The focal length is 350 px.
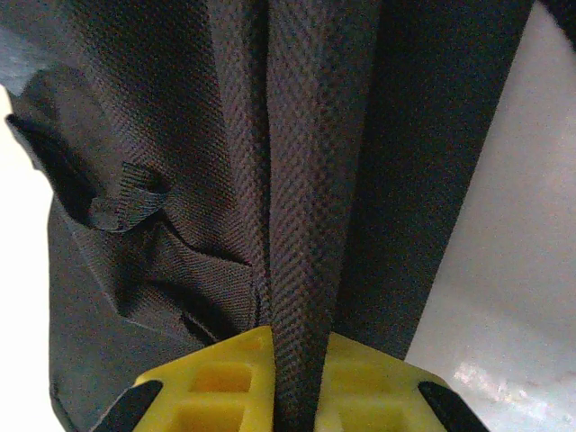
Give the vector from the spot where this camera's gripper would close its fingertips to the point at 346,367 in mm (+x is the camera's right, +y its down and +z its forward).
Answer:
(11, -4, -24)

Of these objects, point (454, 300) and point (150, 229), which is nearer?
point (454, 300)

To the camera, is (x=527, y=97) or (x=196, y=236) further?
(x=196, y=236)

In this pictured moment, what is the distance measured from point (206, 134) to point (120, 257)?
7.4cm

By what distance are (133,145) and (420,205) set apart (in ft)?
0.30

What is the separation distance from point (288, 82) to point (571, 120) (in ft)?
0.21

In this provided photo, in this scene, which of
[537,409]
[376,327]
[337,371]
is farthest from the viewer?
[376,327]

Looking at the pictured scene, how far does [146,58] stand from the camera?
0.10 metres

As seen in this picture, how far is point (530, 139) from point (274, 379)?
7.7 cm

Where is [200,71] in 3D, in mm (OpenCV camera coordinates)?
(-24, -41, 101)

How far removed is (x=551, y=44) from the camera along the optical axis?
7.4 cm

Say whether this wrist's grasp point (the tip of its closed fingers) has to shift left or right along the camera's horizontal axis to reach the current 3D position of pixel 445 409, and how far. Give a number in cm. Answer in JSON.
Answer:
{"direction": "right", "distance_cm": 2.4}

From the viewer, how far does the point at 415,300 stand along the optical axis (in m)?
0.11

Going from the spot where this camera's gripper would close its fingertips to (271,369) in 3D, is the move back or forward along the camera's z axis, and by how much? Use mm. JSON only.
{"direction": "back", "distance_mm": 26}

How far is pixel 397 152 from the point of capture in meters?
0.10

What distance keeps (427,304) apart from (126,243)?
0.387 ft

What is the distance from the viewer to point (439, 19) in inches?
3.33

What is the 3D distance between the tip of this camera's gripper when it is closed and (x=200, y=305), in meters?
0.06

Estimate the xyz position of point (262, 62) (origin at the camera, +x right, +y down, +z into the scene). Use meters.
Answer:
(-0.004, -0.028, 0.065)

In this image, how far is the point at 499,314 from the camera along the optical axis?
0.09m

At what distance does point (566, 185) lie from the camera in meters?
0.08

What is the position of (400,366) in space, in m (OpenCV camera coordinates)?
(0.022, 0.030, 0.068)

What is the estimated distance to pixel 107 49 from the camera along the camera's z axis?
98 millimetres

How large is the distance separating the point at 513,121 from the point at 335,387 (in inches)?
2.83

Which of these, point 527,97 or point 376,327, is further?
point 376,327

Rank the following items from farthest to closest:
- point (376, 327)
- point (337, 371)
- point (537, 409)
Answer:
point (376, 327), point (537, 409), point (337, 371)

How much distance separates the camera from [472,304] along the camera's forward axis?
98 millimetres
